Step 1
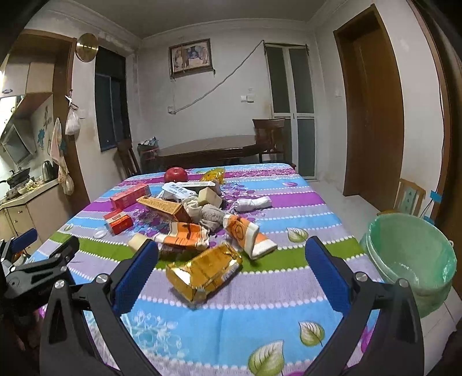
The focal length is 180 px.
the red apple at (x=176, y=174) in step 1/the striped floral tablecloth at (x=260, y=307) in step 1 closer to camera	the striped floral tablecloth
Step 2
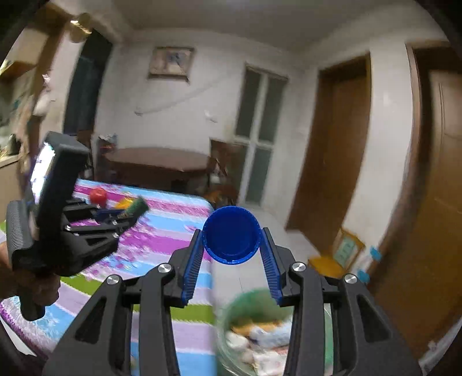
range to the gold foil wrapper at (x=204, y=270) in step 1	20.6 cm
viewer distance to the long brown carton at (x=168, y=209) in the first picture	32.9 cm
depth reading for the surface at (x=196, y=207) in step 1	35.7 cm
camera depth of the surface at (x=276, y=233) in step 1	30.8 cm
